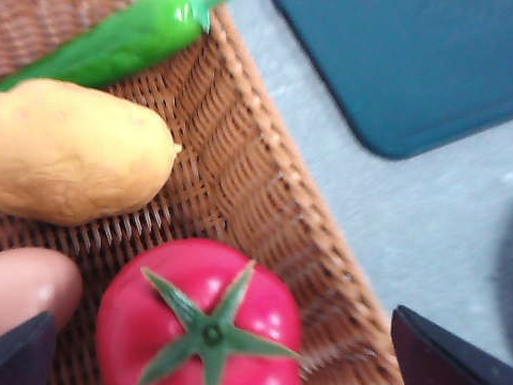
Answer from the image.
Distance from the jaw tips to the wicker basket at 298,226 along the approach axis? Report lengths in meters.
approx. 0.092 m
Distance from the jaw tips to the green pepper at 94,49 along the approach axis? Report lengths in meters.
approx. 0.156 m
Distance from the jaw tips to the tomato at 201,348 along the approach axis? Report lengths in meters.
approx. 0.033 m
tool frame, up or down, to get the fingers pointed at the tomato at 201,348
down
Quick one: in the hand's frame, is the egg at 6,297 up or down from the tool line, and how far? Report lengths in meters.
0.033 m down
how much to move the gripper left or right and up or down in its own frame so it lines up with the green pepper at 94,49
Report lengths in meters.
0.068 m left, 0.058 m up
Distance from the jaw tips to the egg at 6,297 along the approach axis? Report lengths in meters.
approx. 0.068 m
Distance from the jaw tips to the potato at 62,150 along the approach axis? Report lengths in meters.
approx. 0.095 m
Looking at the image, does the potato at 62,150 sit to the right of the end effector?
no
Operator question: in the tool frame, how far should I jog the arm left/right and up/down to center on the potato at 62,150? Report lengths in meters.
0.070 m left, 0.021 m up
